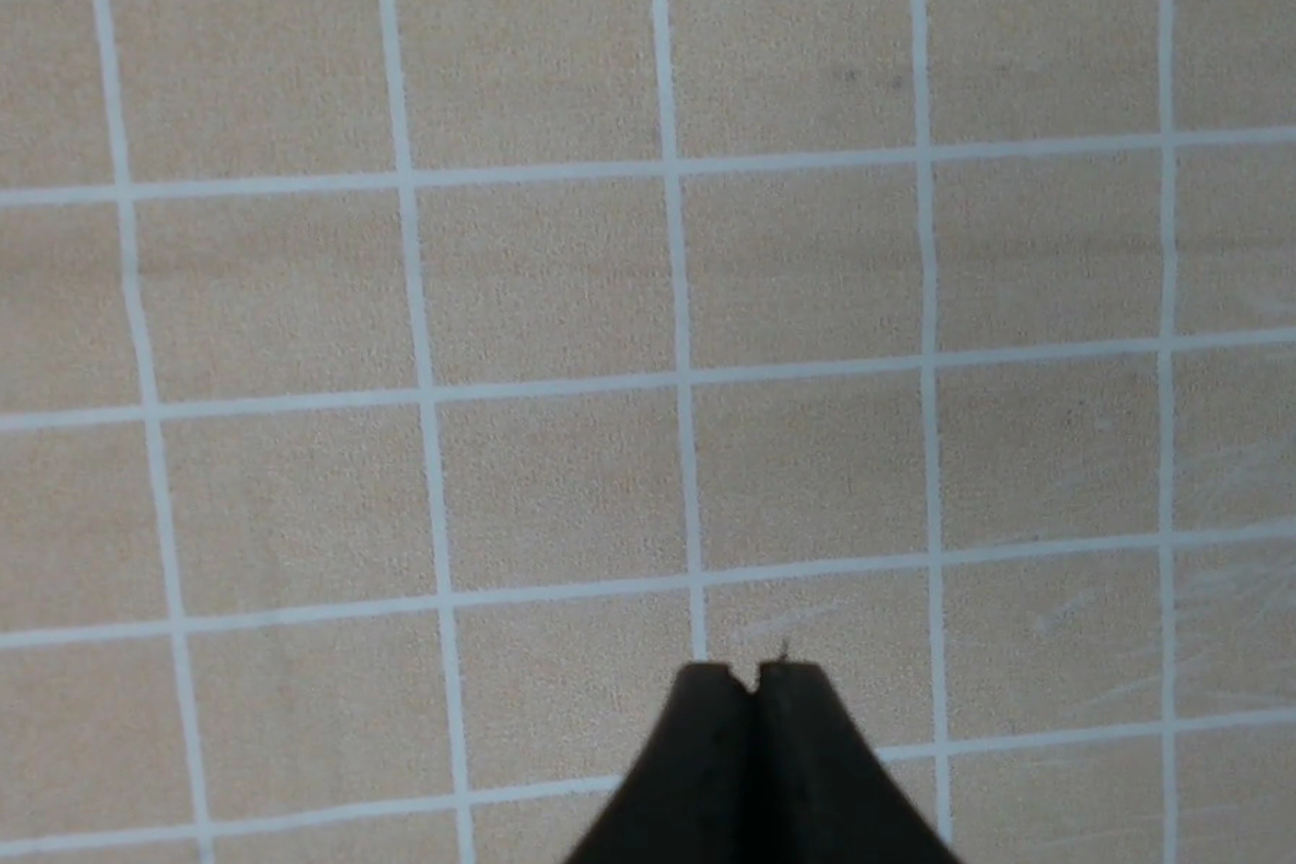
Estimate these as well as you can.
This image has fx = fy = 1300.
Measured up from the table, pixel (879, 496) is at 0.0in.
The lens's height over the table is 9.4in.
